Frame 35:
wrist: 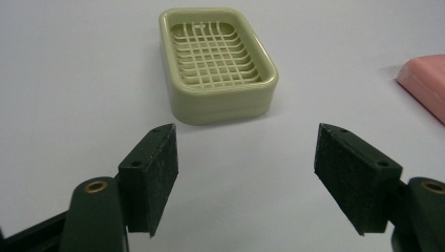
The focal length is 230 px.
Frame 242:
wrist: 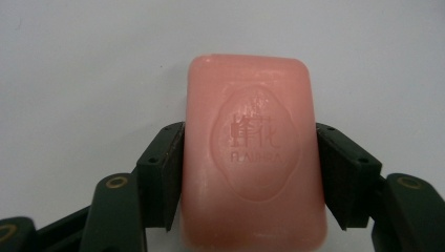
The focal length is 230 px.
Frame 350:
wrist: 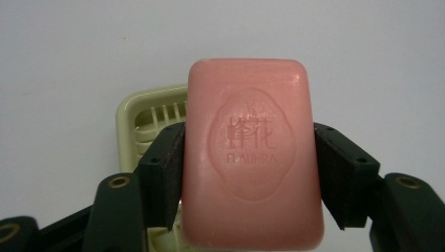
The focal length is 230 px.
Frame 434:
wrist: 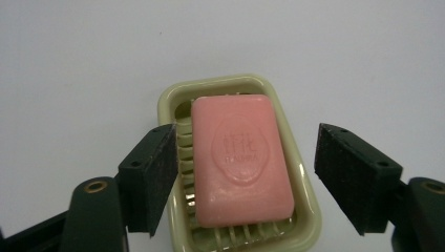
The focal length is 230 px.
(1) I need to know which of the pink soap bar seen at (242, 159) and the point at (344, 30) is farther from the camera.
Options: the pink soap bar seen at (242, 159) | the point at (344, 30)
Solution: the point at (344, 30)
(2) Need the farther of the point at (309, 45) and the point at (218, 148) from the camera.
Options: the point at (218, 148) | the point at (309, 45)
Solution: the point at (309, 45)
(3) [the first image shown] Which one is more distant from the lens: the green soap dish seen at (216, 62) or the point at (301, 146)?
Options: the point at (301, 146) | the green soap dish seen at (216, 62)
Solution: the green soap dish seen at (216, 62)
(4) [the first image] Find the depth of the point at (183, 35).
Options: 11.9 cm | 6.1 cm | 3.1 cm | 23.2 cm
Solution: 23.2 cm
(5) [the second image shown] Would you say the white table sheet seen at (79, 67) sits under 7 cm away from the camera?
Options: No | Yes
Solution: No
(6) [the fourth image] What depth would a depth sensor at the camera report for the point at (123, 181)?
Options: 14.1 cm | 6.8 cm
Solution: 6.8 cm
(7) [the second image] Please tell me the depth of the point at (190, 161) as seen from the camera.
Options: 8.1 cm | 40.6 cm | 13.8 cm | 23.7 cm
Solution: 8.1 cm
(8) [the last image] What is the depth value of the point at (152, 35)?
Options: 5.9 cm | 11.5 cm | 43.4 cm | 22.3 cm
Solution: 22.3 cm
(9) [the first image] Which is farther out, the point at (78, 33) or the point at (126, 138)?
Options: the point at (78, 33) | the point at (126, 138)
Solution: the point at (78, 33)
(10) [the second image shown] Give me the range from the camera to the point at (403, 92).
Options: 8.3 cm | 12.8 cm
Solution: 12.8 cm
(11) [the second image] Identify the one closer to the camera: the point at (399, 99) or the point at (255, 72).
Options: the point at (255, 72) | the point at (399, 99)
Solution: the point at (255, 72)
